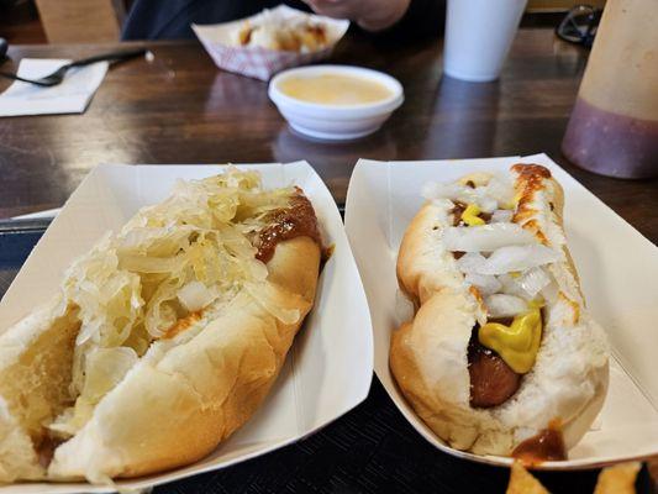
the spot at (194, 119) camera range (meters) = 0.604
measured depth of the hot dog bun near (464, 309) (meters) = 0.352
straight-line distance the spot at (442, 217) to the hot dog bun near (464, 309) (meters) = 0.077
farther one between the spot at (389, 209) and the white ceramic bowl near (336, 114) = white ceramic bowl near (336, 114)
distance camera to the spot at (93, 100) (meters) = 0.632
